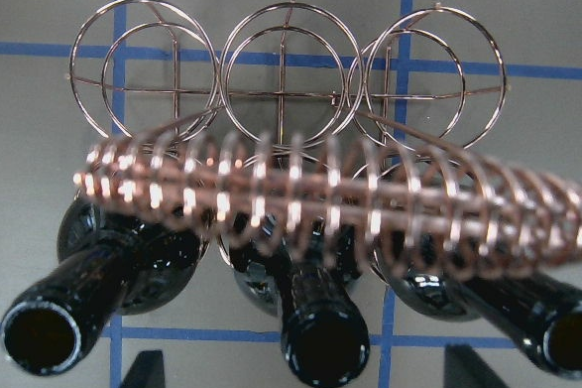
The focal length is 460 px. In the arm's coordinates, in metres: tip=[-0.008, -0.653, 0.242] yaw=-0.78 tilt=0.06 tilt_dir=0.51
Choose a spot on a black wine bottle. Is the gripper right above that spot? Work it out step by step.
Black wine bottle: at (124, 266)
Going straight down, the gripper lands at: (301, 356)
Offset right in the image ≈ -0.067 m
Offset up in the image ≈ 0.028 m
Image right, in the arm's axes = (cos(yaw), sin(yaw)) = (cos(-0.78), sin(-0.78)) = (0.711, -0.703)
Image up, in the arm's axes = (-sin(yaw), cos(yaw)) = (0.703, 0.711)
Move = offset right · image right + offset up · image up = -0.067 · (0.711, -0.703) + 0.028 · (0.703, 0.711) = (-0.028, 0.067) m
Target = tip + move = (-0.008, -0.653) + (-0.028, 0.067) = (-0.036, -0.586) m
Distance to move = √((-0.028)² + 0.067²) = 0.073 m
Lined up (within 0.02 m)? 0.073 ≥ 0.02, so no
